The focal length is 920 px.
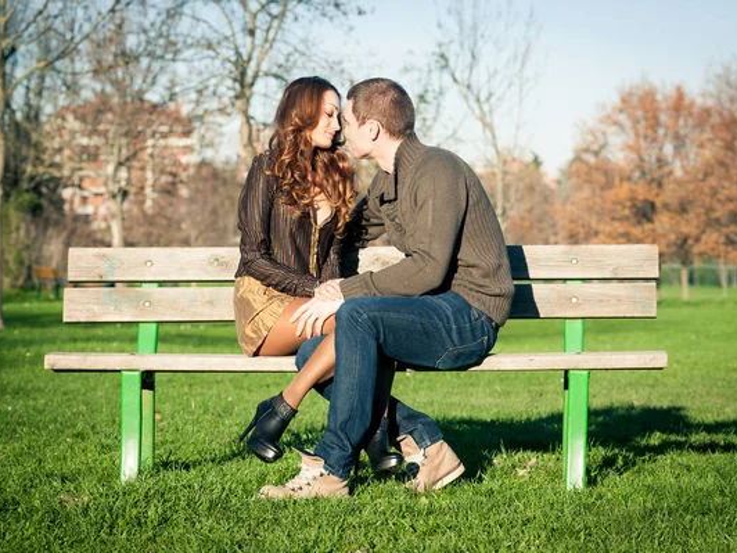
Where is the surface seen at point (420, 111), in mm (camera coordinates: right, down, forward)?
(1523, -4832, 26820)

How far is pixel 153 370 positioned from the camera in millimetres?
4053

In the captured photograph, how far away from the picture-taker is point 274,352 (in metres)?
4.13

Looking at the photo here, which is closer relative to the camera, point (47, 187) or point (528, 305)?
point (528, 305)

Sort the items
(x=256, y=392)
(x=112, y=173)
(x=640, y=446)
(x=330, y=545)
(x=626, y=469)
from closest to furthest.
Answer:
(x=330, y=545) < (x=626, y=469) < (x=640, y=446) < (x=256, y=392) < (x=112, y=173)

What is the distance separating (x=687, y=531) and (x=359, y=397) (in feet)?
4.37

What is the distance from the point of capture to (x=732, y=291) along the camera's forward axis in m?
50.6

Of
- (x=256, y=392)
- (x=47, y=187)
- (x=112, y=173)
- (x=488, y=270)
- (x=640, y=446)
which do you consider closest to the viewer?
(x=488, y=270)

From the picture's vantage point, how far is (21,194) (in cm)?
3443

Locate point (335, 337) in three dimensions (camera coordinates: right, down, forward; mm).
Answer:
(-130, 244, 3665)

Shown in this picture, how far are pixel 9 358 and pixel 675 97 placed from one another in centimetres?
4179

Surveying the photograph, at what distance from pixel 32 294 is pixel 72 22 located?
59.0ft

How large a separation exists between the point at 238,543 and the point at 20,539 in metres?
0.77

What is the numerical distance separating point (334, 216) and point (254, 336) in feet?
2.26

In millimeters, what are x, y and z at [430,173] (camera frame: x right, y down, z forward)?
(254, -423, 3775)

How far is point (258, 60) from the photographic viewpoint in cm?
2153

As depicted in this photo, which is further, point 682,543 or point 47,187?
point 47,187

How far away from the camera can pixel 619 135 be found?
47.5m

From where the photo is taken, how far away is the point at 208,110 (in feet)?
75.0

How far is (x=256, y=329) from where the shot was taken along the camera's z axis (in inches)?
161

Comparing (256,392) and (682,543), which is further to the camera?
(256,392)

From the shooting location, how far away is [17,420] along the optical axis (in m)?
6.42

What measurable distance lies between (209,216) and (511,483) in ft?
158
